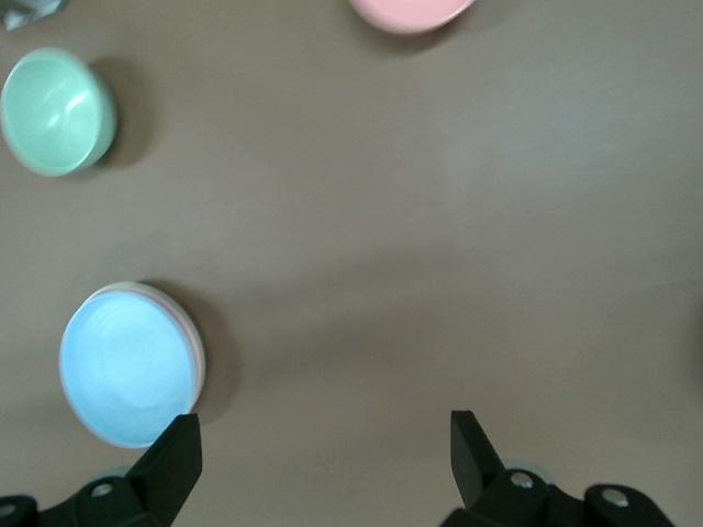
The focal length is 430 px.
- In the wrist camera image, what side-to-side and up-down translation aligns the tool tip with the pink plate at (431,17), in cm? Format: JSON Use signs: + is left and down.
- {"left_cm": -8.9, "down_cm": -27.3}
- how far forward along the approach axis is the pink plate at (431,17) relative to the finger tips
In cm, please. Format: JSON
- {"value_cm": 28.4}
